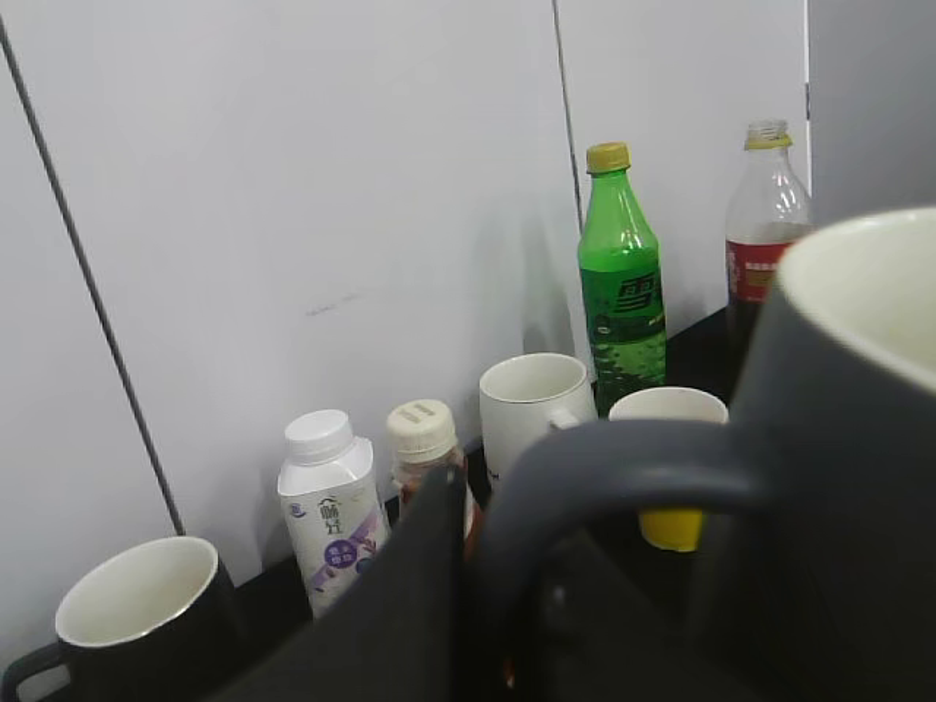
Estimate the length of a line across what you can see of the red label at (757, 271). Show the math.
Actual size ≈ 4.9 cm
Edge pixels: (757, 302), (758, 245)
Apparent size = √((758 - 757)² + (302 - 245)²) = 57 px
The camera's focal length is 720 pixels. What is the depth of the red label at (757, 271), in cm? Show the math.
Distance from the camera = focal length · actual size / apparent size = 720 · 4.9 / 57 = 61.9 cm
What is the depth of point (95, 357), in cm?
42.8
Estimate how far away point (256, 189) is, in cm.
47.2
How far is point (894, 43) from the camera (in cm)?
74.4
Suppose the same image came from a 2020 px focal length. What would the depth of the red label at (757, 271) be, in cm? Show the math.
Distance from the camera = focal length · actual size / apparent size = 2020 · 4.9 / 57 = 173.6 cm
